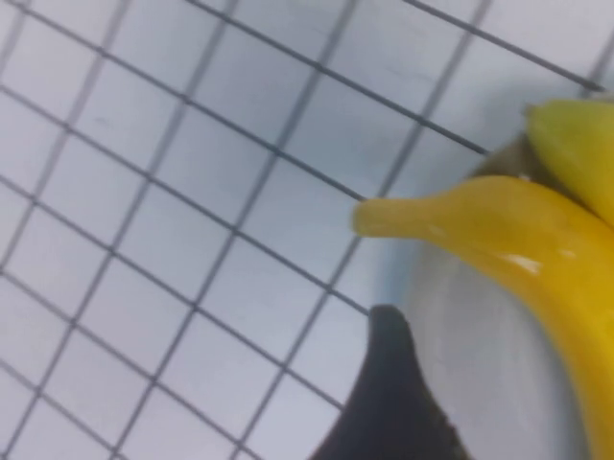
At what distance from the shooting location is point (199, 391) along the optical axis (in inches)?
10.17

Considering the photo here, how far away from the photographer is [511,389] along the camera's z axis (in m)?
0.223

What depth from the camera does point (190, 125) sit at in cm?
26.1

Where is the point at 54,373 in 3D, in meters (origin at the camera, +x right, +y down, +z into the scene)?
(-0.119, 0.062, 0.278)

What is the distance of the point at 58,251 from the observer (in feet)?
0.914

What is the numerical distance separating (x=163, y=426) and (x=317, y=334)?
83 millimetres

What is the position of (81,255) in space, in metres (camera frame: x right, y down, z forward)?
(-0.105, 0.006, 0.275)

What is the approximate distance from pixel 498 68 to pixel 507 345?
0.350 ft

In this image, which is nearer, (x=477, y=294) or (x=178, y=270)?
(x=477, y=294)

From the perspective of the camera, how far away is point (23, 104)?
0.933 ft

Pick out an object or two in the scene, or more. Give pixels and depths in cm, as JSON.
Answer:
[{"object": "plate", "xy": [470, 346], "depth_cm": 22.7}]

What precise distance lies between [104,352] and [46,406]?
42mm

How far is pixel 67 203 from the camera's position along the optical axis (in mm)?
278

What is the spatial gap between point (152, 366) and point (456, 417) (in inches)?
5.26

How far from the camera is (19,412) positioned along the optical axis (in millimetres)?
284

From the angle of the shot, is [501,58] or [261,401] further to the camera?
[261,401]

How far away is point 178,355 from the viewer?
0.261m
